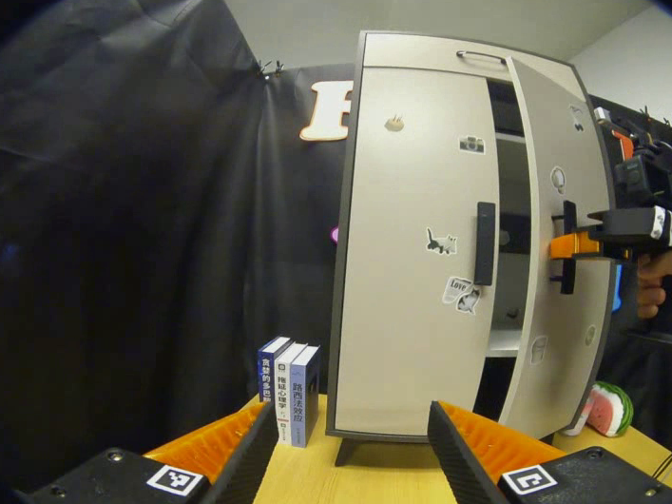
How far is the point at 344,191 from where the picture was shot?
48.3cm

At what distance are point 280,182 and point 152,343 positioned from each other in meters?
0.689

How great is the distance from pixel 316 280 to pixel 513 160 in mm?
697

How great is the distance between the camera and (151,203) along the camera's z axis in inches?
21.00

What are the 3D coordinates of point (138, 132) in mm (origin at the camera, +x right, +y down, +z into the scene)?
(-372, -261, 442)

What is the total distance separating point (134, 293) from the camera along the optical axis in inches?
20.07

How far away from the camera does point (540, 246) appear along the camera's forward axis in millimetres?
300

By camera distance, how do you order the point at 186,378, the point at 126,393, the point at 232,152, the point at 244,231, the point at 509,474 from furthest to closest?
the point at 244,231 > the point at 232,152 > the point at 186,378 > the point at 126,393 > the point at 509,474

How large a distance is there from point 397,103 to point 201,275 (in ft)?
2.149

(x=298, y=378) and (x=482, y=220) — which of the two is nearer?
(x=482, y=220)

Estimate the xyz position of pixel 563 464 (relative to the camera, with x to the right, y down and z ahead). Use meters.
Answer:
(0.071, 0.075, 0.051)

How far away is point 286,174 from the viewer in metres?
0.987

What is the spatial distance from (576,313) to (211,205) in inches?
34.00

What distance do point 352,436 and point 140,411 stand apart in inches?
18.51

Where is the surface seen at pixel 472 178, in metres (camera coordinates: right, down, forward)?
(0.223, -0.142, 0.453)

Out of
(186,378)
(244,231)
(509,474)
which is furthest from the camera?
(244,231)

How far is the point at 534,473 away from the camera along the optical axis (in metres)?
0.053

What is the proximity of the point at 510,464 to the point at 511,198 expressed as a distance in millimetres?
807

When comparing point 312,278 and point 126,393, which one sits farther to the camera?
point 312,278

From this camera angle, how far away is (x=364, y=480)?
44.4 cm

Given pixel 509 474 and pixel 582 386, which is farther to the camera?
pixel 582 386

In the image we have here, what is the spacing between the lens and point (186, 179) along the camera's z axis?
64.1 cm

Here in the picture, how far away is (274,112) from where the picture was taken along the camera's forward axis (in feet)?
3.300
